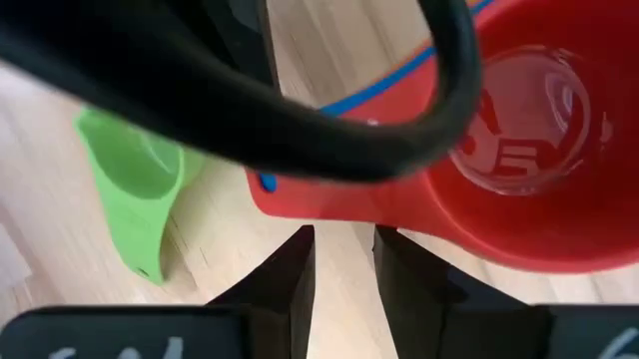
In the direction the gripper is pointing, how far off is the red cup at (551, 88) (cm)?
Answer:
3.1cm in the pointing direction.
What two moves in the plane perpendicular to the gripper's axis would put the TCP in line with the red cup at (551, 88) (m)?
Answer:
Move the gripper 0.079m to the right and 0.046m up.
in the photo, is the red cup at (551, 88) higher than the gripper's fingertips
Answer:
Yes.
